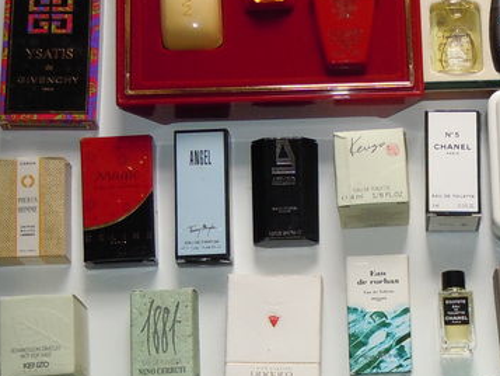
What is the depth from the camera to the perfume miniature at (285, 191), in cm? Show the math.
Edge pixels: (283, 137), (284, 246)
Physical span across the view ~ 5.9 cm
Span in the image = sqrt((284 - 283)**2 + (246 - 137)**2) = 109 px
Focal length ~ 1210 px
Distance = focal length * physical span / span in the image = 1210 * 5.9 / 109 = 65.5 cm
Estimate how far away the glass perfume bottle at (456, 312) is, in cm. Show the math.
Edge pixels: (455, 269), (457, 356)
Physical span across the view ~ 4.6 cm
Span in the image = sqrt((457 - 455)**2 + (356 - 269)**2) = 87 px
Distance = focal length * physical span / span in the image = 1210 * 4.6 / 87 = 64.0 cm
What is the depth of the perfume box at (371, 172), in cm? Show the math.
Edge pixels: (371, 129), (371, 227)
Physical span across the view ~ 5.4 cm
Span in the image = 227 - 129 = 98 px
Distance = focal length * physical span / span in the image = 1210 * 5.4 / 98 = 66.7 cm
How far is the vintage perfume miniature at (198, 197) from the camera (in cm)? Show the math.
Edge pixels: (200, 129), (203, 265)
Physical span across the view ~ 8.0 cm
Span in the image = sqrt((203 - 200)**2 + (265 - 129)**2) = 136 px
Distance = focal length * physical span / span in the image = 1210 * 8.0 / 136 = 71.2 cm
